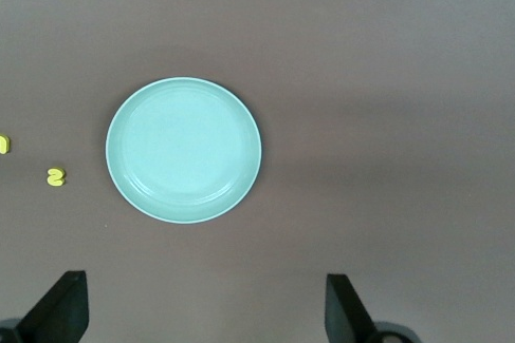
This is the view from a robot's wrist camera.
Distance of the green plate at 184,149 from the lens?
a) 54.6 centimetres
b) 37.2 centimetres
a
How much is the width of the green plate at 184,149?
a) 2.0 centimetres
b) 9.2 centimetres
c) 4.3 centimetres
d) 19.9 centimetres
d
